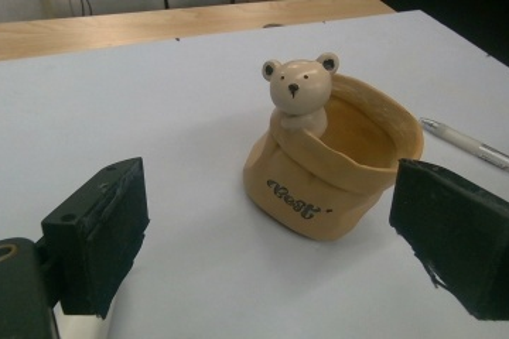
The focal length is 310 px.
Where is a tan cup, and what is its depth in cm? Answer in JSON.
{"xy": [317, 180], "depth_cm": 15.7}
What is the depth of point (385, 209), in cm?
22.5
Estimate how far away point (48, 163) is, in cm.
20.6
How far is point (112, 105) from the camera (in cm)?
24.8
